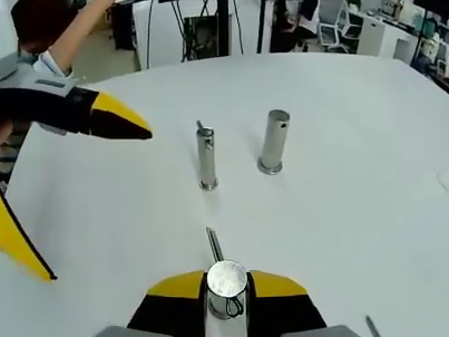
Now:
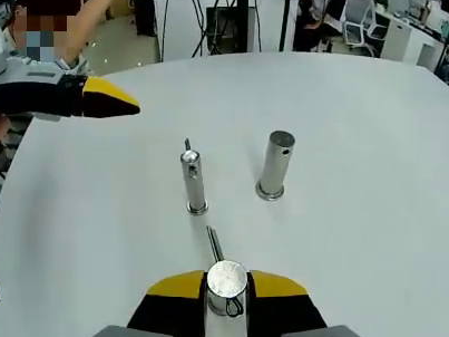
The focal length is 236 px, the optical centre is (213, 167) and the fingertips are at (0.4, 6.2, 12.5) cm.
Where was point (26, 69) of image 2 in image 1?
[35, 76]
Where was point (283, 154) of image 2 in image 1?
[281, 128]
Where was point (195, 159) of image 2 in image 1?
[210, 133]
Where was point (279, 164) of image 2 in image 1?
[277, 139]
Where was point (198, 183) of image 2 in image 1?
[210, 157]
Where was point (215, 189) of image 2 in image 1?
[221, 170]
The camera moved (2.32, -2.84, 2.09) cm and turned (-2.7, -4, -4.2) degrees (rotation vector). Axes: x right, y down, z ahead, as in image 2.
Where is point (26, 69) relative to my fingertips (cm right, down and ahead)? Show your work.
Same point in image 1: (35, 76)
Lens distortion: too large to triangulate
Depth by eye ≈ 13.5 cm
Right of the camera ≈ -15.5 cm
Down from the camera ≈ -8.1 cm
From the fingertips = (right, down, depth) − fingertips = (-15.5, -8.1, 13.5) − (0.4, 6.2, 12.5) = (-15.9, -14.3, 1.0) cm
Between the fingers? no
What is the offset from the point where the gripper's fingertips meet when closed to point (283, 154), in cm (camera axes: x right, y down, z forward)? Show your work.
Same point in image 1: (281, 128)
Lens distortion: small
With the camera's turn undone = (281, 128) rotated by (2.7, 4, 4.2) degrees = (303, 121)
Disparity in y = 121 − 154 = -33 px
Pixels from centre = 121 − 167 = -46 px
Depth = (focal length × move down − pixels from centre × move ahead) / disparity = (236 × (-2.84) − (-46) × 2.09) / (-33) = (-670.24 − (-96.14)) / (-33) = -574.1 / (-33) = 17.4 cm
Right of the camera = (x − centre x) × depth / focal length = (283 − 213) × 17.4 / 236 = 5.2 cm
Down from the camera = (y − centre y) × depth / focal length = (154 − 167) × 17.4 / 236 = -1.0 cm
From the fingertips = (right, down, depth) − fingertips = (5.2, -1.0, 17.4) − (0.4, 6.2, 12.5) = (4.8, -7.2, 4.9) cm
Between the fingers? no
